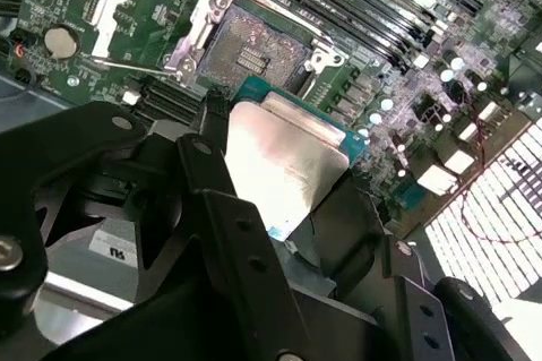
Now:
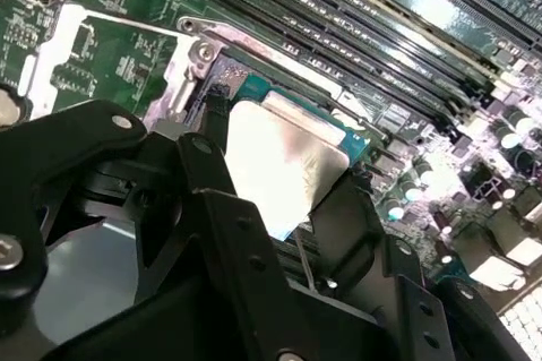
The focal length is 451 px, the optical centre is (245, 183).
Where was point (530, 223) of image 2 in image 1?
[465, 143]
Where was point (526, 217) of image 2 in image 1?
[461, 138]
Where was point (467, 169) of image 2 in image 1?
[417, 100]
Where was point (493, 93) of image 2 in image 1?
[434, 37]
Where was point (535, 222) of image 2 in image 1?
[468, 141]
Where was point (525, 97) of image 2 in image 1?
[458, 43]
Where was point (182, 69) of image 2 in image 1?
[204, 14]
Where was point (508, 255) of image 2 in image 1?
[446, 165]
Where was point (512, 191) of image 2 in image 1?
[448, 116]
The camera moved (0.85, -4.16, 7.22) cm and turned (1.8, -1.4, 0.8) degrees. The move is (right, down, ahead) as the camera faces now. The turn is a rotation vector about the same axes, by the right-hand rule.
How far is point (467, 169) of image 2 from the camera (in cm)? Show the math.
Same point in image 1: (417, 100)
Lens distortion: small
Without the rotation = (417, 100) rotated by (-1.8, 1.4, -0.8) degrees = (428, 111)
Parallax in y = 111 − 169 = -58 px
Pixels from centre = 111 − 183 = -72 px
Depth = (focal length × move down − pixels from centre × move ahead) ÷ parallax = (451 × (-4.16) − (-72) × 7.22) ÷ (-58) = (-1876.16 − (-519.84)) ÷ (-58) = -1356.32 ÷ (-58) = 23.4 cm
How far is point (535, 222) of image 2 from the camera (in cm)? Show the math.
Same point in image 1: (468, 141)
Lens distortion: small
Without the rotation = (468, 141) rotated by (-1.8, 1.4, -0.8) degrees = (481, 152)
Parallax in y = 152 − 222 = -70 px
Pixels from centre = 152 − 183 = -31 px
Depth = (focal length × move down − pixels from centre × move ahead) ÷ parallax = (451 × (-4.16) − (-31) × 7.22) ÷ (-70) = (-1876.16 − (-223.82)) ÷ (-70) = -1652.34 ÷ (-70) = 23.6 cm
